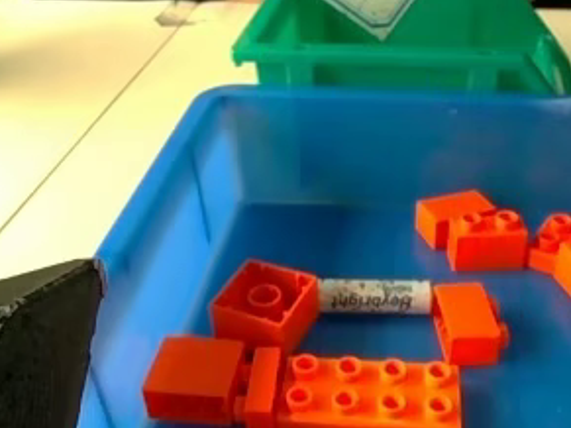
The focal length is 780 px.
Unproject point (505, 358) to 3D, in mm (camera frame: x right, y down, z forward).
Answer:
(80, 53, 279)

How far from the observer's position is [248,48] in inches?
14.43

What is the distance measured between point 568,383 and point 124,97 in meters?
0.355

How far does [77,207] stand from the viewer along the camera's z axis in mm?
391

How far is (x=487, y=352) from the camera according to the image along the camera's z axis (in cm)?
27.4

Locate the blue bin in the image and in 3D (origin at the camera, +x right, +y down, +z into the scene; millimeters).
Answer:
(263, 146), at (-10, -32, 367)

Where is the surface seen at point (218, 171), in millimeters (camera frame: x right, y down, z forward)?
(-30, -19, 354)

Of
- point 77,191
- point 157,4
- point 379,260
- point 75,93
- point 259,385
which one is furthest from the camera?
point 157,4

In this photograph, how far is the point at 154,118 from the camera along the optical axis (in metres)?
0.485

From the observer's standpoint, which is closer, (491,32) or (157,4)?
(491,32)

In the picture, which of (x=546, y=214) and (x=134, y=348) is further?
(x=546, y=214)

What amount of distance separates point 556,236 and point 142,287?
0.173 m

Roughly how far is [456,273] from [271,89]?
0.119m

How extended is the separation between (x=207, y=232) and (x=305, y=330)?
2.82 inches

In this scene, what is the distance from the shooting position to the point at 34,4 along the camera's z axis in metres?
0.702

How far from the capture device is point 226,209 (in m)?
0.360

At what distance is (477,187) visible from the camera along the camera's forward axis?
14.12 inches

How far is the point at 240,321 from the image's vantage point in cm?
27.5
